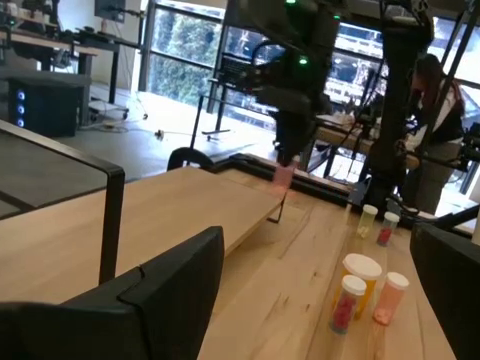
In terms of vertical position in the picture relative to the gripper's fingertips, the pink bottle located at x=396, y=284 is further down.
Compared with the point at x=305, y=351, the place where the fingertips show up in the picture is higher.
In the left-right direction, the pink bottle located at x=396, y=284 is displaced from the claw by 118mm right.
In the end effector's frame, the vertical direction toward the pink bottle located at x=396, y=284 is down.
